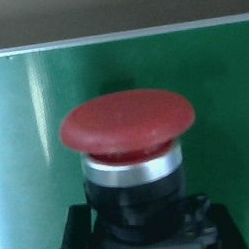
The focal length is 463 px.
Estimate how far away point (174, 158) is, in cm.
14.4
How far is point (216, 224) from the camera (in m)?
0.140
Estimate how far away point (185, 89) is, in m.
0.161
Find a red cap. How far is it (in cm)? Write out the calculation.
Position in the image: (128, 120)
Opposite edges: (61, 137), (195, 118)
Span in pixels = √((195 - 61)² + (137 - 118)²) = 135 px
Actual span ≈ 4.3 cm
Distance = focal length × actual span / span in pixels = 463 × 4.3 / 135 = 14.7 cm
